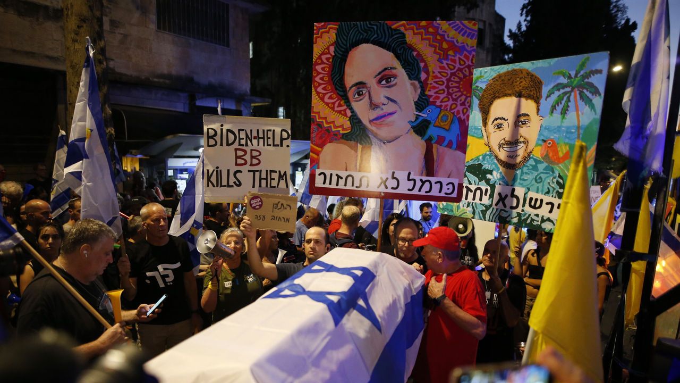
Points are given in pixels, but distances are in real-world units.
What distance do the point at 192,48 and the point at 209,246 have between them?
14857 millimetres

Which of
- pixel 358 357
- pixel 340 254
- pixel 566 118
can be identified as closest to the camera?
pixel 358 357

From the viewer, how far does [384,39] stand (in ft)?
12.8

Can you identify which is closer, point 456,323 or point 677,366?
point 677,366

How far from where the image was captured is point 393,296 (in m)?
2.62

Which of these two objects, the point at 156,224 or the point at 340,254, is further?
the point at 156,224

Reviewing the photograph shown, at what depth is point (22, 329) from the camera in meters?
2.49

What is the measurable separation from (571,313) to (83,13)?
7285 millimetres

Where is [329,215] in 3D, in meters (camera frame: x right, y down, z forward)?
(-0.27, 0.59, 10.10)

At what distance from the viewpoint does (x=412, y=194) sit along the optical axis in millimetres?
3936

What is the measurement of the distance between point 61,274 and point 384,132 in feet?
9.25

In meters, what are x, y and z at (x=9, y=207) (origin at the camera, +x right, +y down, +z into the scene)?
(-4.90, 0.23, 6.12)

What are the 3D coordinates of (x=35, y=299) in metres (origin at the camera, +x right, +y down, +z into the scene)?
(-1.88, 0.67, 2.54)

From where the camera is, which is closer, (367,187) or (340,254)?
(340,254)

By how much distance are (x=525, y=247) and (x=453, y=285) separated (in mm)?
3839

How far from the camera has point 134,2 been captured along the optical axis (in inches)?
557

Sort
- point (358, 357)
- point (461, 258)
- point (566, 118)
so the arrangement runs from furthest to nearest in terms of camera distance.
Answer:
1. point (461, 258)
2. point (566, 118)
3. point (358, 357)

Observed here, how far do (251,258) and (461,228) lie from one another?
324 cm

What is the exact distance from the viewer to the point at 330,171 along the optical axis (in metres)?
4.07

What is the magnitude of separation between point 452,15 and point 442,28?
24.8 meters

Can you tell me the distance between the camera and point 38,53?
11.8 m

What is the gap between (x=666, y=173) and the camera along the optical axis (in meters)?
2.68

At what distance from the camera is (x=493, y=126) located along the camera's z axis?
13.5ft
